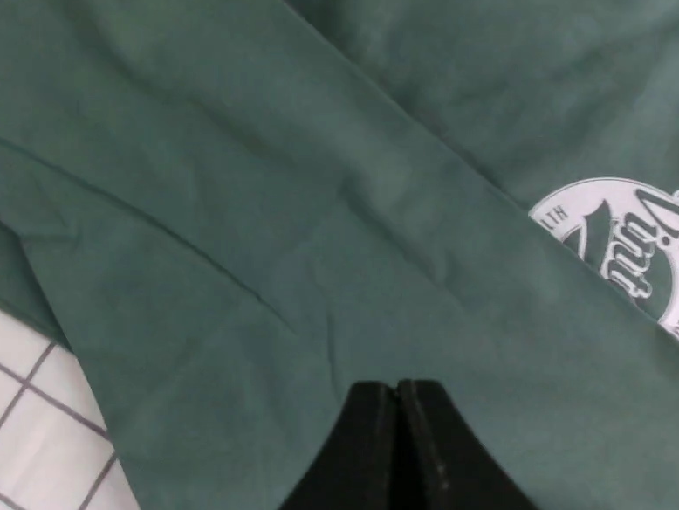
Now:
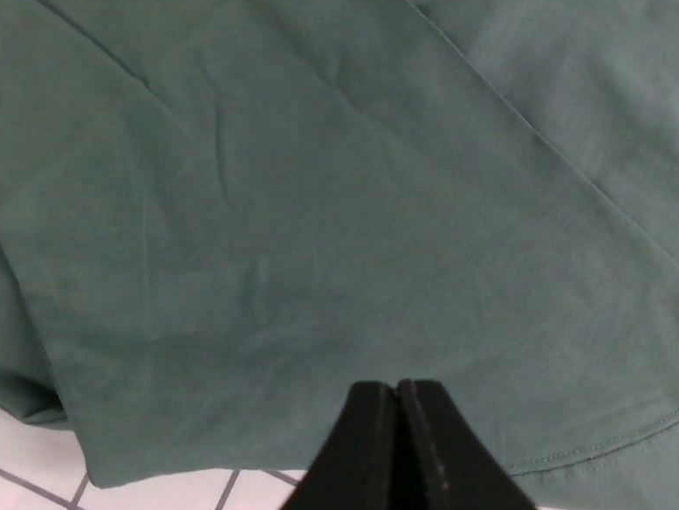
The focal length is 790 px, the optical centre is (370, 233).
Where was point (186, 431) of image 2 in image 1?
hidden
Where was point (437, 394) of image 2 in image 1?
on the gripper
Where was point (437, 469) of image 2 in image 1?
on the gripper
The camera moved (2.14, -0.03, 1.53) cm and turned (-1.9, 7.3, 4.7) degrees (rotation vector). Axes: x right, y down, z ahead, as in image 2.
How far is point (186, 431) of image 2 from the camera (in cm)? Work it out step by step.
In image 1: hidden, so can't triangulate
Estimated depth ~ 27.7 cm
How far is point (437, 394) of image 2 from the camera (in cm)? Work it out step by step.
In image 1: it moves with the camera, so can't triangulate
Estimated depth ~ 11.0 cm
